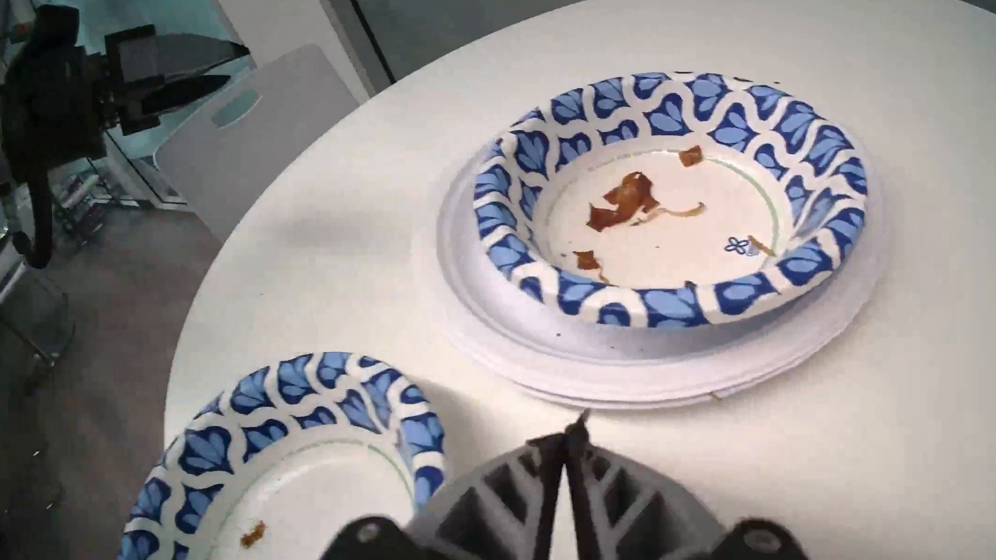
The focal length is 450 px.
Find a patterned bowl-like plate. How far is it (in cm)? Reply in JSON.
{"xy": [645, 200], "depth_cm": 25.5}
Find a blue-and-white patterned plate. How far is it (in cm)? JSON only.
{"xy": [322, 440], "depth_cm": 22.5}
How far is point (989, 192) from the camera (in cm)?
22.5
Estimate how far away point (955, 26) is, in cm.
36.8
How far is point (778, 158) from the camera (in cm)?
23.1
